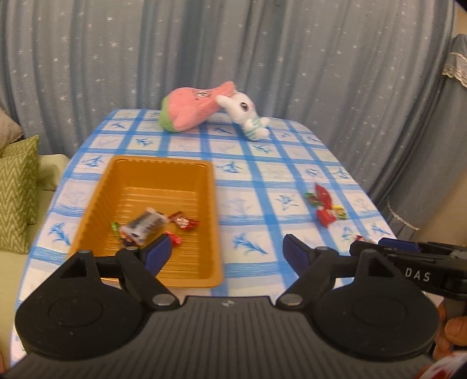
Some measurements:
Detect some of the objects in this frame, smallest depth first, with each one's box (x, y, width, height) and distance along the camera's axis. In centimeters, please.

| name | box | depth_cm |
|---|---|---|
| clear plastic snack package | [119, 207, 49, 38] | 31.0 |
| red wrapped candy | [164, 231, 18, 15] | 34.6 |
| red wrapped candy | [168, 211, 32, 19] | 37.7 |
| red wrapped candy | [314, 184, 23, 44] | 42.8 |
| orange plastic tray | [70, 156, 153, 131] | 43.0 |
| pink plush toy | [159, 81, 77, 51] | 57.9 |
| white plush bunny | [215, 92, 54, 49] | 59.5 |
| gray curtain | [0, 0, 454, 200] | 85.8 |

